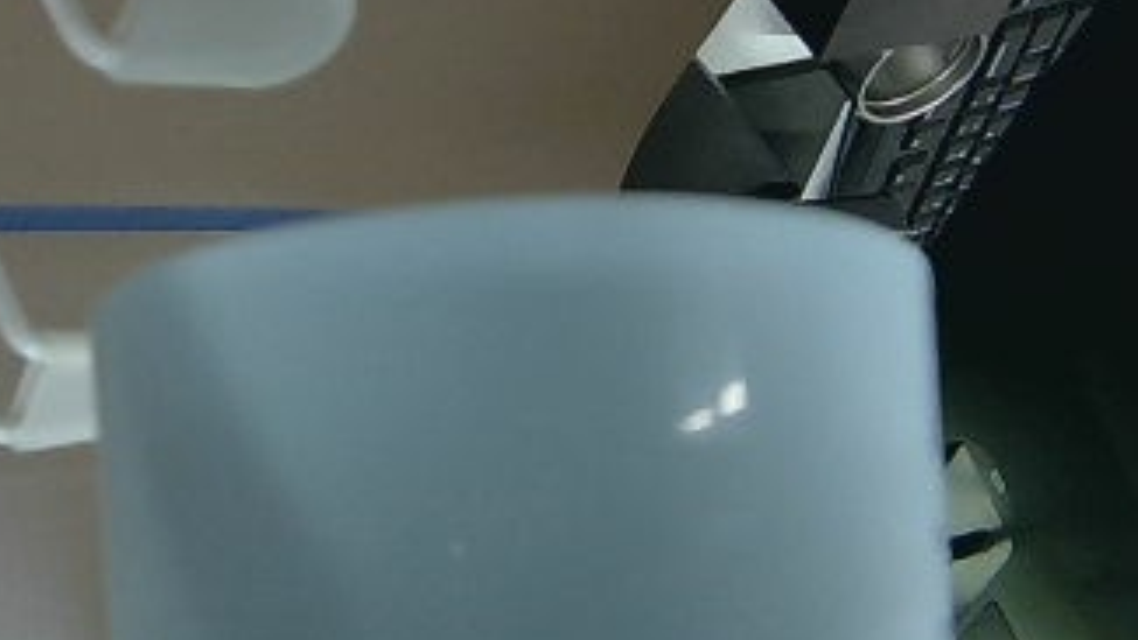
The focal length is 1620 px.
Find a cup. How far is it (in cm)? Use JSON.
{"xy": [526, 582], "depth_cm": 9.7}
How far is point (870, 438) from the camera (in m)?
0.11
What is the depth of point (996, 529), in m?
0.55
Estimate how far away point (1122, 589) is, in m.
0.49
